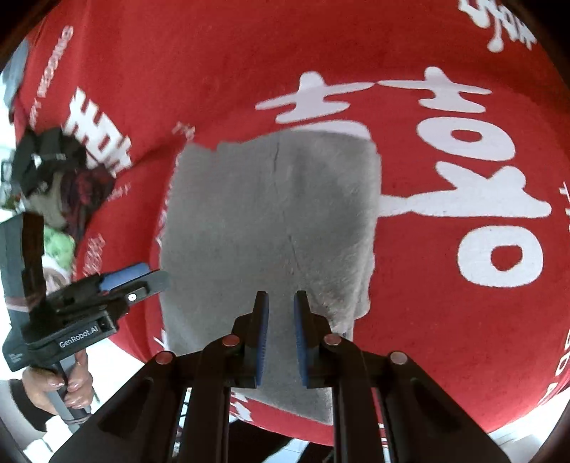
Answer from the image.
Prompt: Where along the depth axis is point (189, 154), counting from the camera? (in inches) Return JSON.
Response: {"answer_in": 11.1}

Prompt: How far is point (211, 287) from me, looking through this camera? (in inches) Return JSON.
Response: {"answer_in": 8.5}

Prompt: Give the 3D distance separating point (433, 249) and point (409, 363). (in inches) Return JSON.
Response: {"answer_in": 6.4}

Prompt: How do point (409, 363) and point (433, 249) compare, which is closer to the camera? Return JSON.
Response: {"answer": "point (409, 363)"}

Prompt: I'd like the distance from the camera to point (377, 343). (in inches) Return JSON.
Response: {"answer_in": 7.2}

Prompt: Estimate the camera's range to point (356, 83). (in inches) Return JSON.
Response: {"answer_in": 10.4}

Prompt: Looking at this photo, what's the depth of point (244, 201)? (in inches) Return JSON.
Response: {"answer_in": 8.9}

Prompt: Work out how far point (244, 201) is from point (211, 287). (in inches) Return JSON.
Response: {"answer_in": 3.8}

